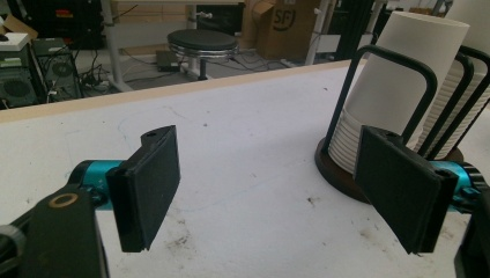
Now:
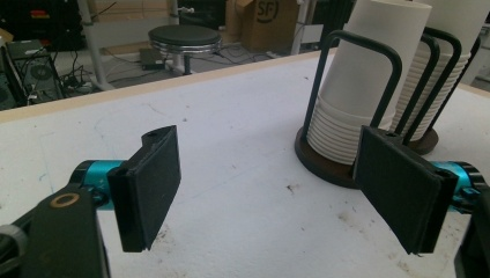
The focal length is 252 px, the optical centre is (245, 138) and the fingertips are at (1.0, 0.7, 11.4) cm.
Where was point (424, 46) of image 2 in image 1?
[457, 65]
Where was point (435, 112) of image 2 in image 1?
[462, 132]
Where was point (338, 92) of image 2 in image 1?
[364, 105]
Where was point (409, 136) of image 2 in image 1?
[434, 154]
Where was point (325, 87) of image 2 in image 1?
[351, 99]
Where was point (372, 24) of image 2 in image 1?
[405, 41]
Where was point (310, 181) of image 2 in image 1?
[331, 194]
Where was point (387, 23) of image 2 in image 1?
[421, 40]
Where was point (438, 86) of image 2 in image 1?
[469, 105]
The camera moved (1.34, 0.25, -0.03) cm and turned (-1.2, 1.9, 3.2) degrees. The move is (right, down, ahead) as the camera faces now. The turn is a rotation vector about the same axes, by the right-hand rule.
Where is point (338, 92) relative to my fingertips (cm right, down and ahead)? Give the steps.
In image 1: (364, 105)
Lens distortion: small, but the parallax is too slight for a reliable depth
Depth by eye ≈ 22.5 cm
Right of the camera = (x - centre x) · depth / focal length = (338 - 245) · 22.5 / 252 = 8.3 cm
Down from the camera = (y - centre y) · depth / focal length = (92 - 138) · 22.5 / 252 = -4.1 cm
From the fingertips = (right, down, depth) - fingertips = (8.3, -4.1, 22.5) - (1.0, 0.7, 11.4) = (7.3, -4.8, 11.1) cm
Would closing now pinch that exact spot? no
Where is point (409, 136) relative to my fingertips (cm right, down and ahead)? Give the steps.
In image 1: (434, 154)
Lens distortion: small
With the camera's turn undone = (434, 154) rotated by (1.2, -1.9, -3.2) degrees = (422, 138)
Parallax in x = 422 - 409 = 13 px
Pixels from centre = 422 - 245 = 177 px
Depth = (focal length · move right - pixels from centre · move ahead) / parallax = (252 · 1.34 - 177 · (-0.03)) / 13 = (337.68 - (-5.31)) / 13 = 342.99 / 13 = 26.4 cm
Right of the camera ≈ 17.4 cm
Down from the camera ≈ -0.3 cm
From the fingertips = (right, down, depth) - fingertips = (17.4, -0.3, 26.4) - (1.0, 0.7, 11.4) = (16.4, -1.0, 15.0) cm
Would closing now pinch that exact spot? no
